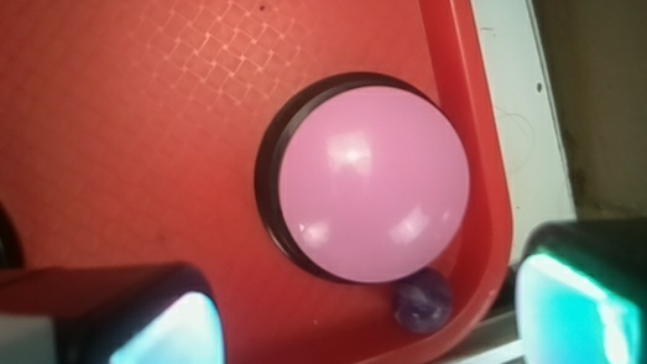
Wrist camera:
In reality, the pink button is 2.8 inches wide.
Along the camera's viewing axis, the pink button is 5.7 inches out.
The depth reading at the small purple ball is 6.4 inches.
